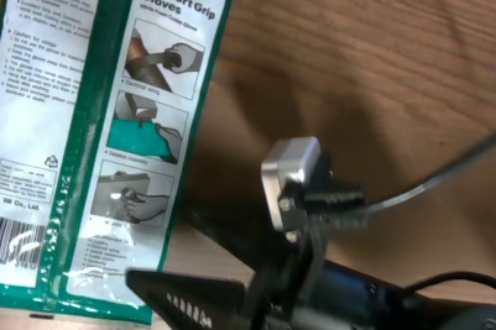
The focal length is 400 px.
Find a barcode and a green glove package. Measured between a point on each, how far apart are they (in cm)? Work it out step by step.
Barcode: at (12, 237), depth ~ 26.6 cm
Green glove package: at (103, 58), depth ~ 26.1 cm
Gap across the image ~ 13.3 cm
Depth gap = 26.6 - 26.1 = 0.5 cm
Straight-line distance = sqrt(gap across the image**2 + depth gap**2) = sqrt(13.3**2 + 0.5**2) = 13.3 cm
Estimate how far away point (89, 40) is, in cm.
25.7
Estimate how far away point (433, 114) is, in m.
0.36
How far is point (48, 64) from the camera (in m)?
0.25
